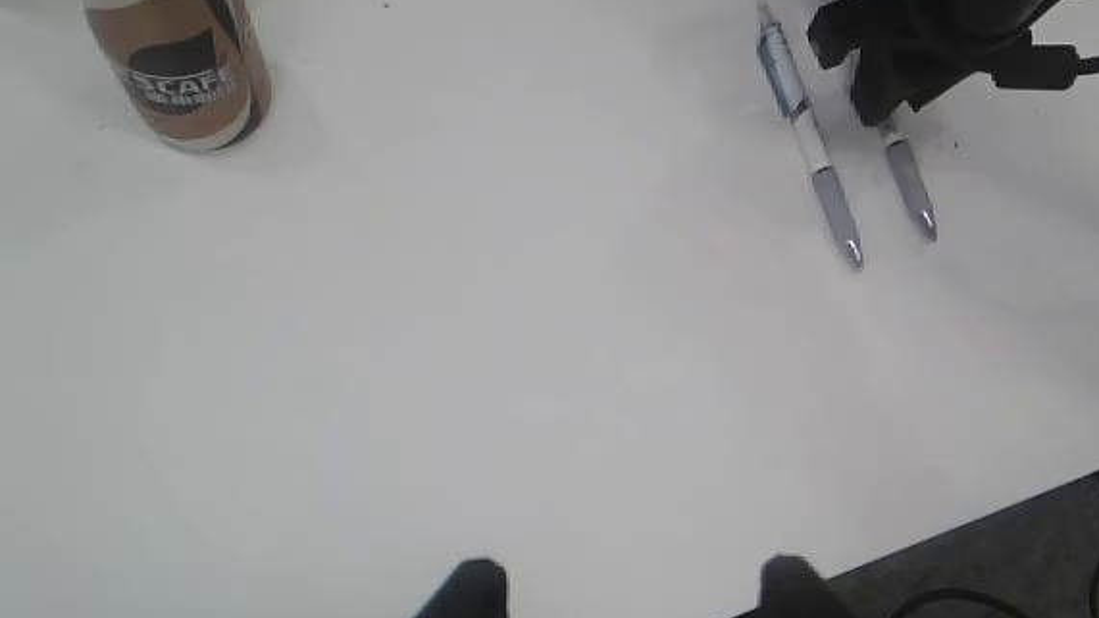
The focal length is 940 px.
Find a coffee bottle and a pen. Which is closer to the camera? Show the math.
Coffee bottle: at (164, 4), depth ≈ 33.3 cm
Pen: at (776, 60), depth ≈ 48.4 cm
Depths: 33.3 < 48.4
Answer: coffee bottle
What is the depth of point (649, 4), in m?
0.486
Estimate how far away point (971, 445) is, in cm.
46.3
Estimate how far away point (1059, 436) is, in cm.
47.3
